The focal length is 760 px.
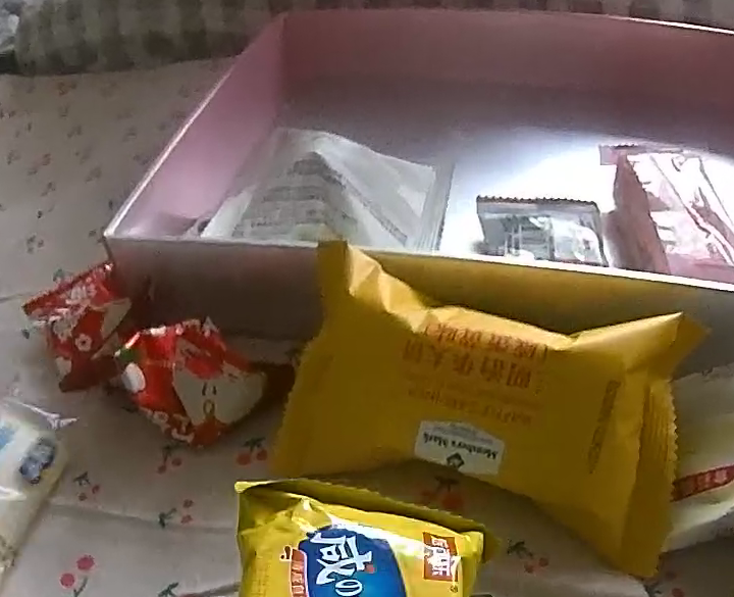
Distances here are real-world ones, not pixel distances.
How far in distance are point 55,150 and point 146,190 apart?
7.26 inches

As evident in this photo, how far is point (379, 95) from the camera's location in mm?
404

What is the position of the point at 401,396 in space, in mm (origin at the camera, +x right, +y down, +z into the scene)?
(9, 27, 208)

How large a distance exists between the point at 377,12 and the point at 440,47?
0.038 meters

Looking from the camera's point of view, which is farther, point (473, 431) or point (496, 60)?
point (496, 60)

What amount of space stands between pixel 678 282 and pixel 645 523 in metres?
0.072

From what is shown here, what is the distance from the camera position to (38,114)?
47.6 cm

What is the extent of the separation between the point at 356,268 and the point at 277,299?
0.045 metres

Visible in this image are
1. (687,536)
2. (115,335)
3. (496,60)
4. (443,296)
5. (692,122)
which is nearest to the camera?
(687,536)

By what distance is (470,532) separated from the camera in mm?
149

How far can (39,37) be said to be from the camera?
1.639ft

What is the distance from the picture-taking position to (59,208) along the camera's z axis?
384mm

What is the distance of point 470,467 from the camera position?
19.7 centimetres

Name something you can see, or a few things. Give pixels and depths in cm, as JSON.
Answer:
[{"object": "large yellow packet", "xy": [482, 401], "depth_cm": 19.9}]

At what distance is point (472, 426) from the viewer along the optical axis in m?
0.199

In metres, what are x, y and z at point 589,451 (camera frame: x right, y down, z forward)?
(0.059, 0.039, 0.193)

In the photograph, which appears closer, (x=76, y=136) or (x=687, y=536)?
(x=687, y=536)

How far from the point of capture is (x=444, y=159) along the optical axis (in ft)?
1.156
